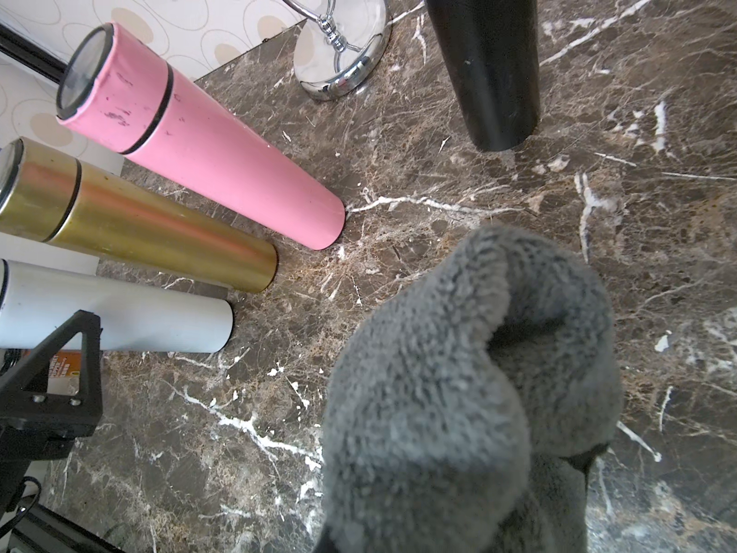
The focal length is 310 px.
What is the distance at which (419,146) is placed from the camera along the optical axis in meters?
0.325

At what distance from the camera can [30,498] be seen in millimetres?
580

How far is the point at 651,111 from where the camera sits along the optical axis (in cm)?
22.4

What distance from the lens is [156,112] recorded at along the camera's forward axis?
0.191 meters

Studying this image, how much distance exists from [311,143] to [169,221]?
0.653 ft

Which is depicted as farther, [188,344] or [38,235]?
[188,344]

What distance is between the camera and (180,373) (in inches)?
17.38

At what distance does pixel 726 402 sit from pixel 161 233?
0.426 meters

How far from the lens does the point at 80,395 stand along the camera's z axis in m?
0.260

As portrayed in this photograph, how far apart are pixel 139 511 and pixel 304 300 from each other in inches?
13.69

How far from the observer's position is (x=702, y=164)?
20.1cm

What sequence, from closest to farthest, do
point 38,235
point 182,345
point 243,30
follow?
point 38,235
point 182,345
point 243,30

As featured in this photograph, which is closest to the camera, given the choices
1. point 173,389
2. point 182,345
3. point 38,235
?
point 38,235

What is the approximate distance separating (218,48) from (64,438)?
0.607 m

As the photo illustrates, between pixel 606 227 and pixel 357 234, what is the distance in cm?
22.7

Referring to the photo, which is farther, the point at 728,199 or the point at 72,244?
the point at 72,244

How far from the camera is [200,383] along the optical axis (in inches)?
16.41

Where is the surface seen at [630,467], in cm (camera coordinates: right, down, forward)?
(17.1, 11.6, 18.9)

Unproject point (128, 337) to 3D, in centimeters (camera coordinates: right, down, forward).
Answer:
(-23.1, 5.5, 31.7)

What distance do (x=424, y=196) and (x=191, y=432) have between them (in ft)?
1.284

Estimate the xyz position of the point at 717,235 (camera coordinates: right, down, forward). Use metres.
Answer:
(0.235, -0.026, 0.190)

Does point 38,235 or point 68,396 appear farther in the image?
point 68,396

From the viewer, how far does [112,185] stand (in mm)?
253
